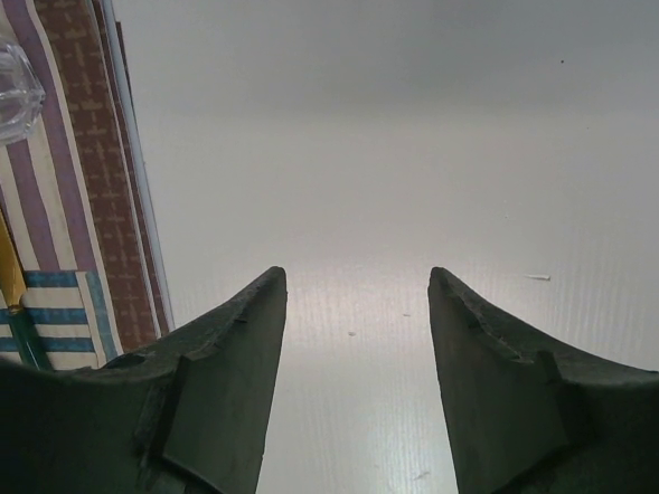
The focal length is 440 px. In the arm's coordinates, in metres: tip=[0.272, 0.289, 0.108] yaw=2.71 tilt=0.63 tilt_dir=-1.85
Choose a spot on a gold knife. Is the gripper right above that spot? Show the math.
Gold knife: pixel (34, 354)
Going straight down, the gripper lands at: (375, 209)
Error right in the picture ~ -0.221 m
Error up in the picture ~ -0.101 m
Picture right, in the arm's axes = (cos(yaw), sin(yaw)) = (cos(2.71), sin(2.71)) = (-0.908, 0.418)
Picture up, in the arm's axes = (-sin(yaw), cos(yaw)) = (-0.418, -0.908)
Move = error right * picture right + error up * picture up = -0.221 * (-0.908, 0.418) + (-0.101) * (-0.418, -0.908) = (0.243, -0.001) m
New position = tip + move = (0.272, 0.289) + (0.243, -0.001) = (0.515, 0.288) m
Length of the move = sqrt(0.243**2 + (-0.001)**2) = 0.243 m
Lined up (within 0.02 m)? 0.243 >= 0.02, so no
